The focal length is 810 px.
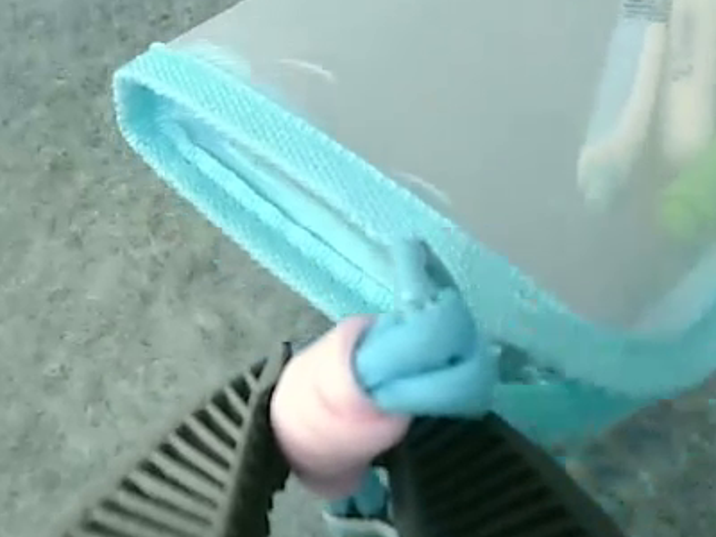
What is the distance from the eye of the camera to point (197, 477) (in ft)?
0.315

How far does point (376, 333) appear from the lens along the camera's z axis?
0.102 m

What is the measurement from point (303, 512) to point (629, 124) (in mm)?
129

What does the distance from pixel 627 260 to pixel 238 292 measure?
0.104 metres

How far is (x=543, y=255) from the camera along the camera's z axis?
0.192 m

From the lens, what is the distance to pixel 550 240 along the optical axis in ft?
0.636

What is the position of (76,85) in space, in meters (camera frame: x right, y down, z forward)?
(-0.097, -0.063, 0.280)

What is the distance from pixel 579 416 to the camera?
5.13 inches

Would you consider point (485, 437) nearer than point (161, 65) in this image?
Yes

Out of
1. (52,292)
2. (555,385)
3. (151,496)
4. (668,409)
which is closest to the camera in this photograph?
(151,496)

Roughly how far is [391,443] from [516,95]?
0.140 meters

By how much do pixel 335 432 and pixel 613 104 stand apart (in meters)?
0.146

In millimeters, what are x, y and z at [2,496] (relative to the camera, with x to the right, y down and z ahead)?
(-97, 62, 229)

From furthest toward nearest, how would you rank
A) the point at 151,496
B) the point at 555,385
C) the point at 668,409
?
1. the point at 668,409
2. the point at 555,385
3. the point at 151,496

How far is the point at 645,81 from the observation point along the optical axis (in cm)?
21.6

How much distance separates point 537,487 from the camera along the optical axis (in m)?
0.094

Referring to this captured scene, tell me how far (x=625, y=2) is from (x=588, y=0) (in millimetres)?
11

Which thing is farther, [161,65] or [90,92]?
[90,92]

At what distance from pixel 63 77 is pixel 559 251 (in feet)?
0.616

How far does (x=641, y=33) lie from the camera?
226 mm

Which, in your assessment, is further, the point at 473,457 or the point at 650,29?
the point at 650,29

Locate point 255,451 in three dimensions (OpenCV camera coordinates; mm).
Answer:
(-13, 23, 102)

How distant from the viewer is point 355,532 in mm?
124
